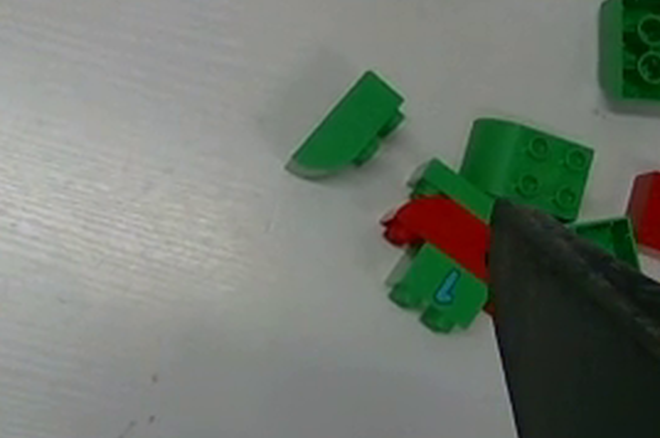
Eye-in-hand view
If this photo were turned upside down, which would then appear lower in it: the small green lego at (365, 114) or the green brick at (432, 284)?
The small green lego.

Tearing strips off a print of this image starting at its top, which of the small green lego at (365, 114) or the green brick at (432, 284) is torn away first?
The small green lego.

